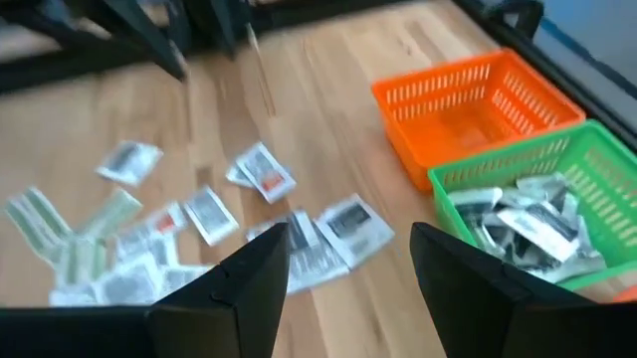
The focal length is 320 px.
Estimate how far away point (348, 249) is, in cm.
27.7
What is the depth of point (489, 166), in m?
0.27
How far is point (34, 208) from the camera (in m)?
0.33
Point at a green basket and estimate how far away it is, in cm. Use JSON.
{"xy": [580, 152], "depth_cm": 27.4}
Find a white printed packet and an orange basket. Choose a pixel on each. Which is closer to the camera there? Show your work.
White printed packet: at (211, 217), depth ≈ 30.6 cm
Orange basket: at (479, 103), depth ≈ 35.9 cm
Depths: 30.6 < 35.9
Closer: white printed packet
